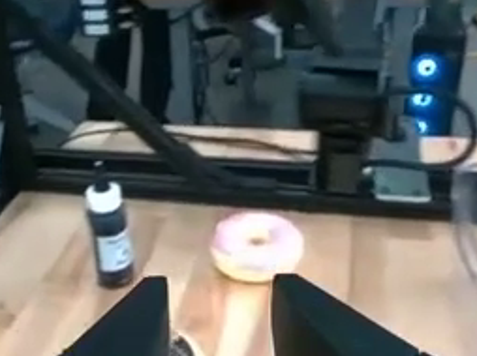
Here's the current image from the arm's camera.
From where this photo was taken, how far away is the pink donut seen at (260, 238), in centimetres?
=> 55.4 cm
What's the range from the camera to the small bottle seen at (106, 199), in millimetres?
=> 506 mm
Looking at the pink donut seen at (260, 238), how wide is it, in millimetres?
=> 81 mm
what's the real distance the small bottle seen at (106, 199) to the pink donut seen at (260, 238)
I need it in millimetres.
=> 147 mm
